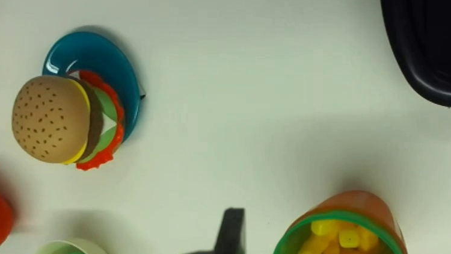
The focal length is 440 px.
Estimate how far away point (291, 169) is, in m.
0.337
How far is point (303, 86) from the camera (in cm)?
31.8
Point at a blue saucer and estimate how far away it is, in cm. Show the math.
Pixel: (83, 50)
Edges: (57, 41), (139, 109)
Size in pixels = sqrt((139 - 57)**2 + (109 - 41)**2) = 107 px
Actual size ~ 8.9 cm
Distance from the camera = focal length * actual size / size in pixels = 440 * 8.9 / 107 = 36.6 cm
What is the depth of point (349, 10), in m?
0.296
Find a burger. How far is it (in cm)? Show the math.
Pixel: (67, 108)
Edges: (68, 74), (68, 164)
Size in pixels = 164 - 74 = 90 px
Actual size ~ 6.6 cm
Distance from the camera = focal length * actual size / size in pixels = 440 * 6.6 / 90 = 32.3 cm
